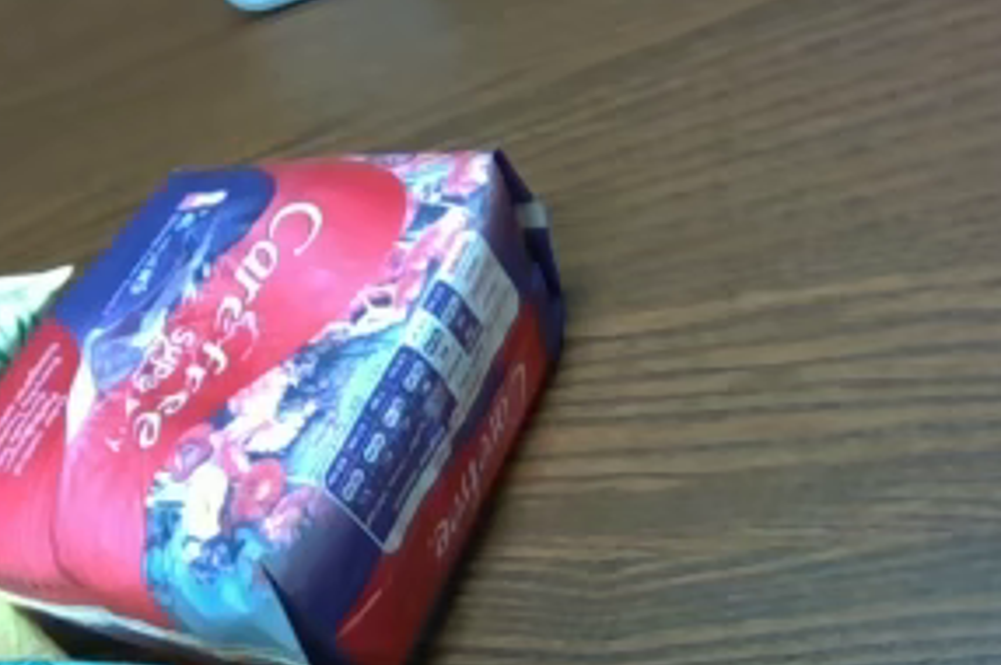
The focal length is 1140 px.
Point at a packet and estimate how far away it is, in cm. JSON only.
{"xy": [225, 467], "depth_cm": 23.3}
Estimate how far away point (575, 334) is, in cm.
29.5
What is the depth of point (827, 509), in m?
0.234
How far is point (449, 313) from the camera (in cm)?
24.4
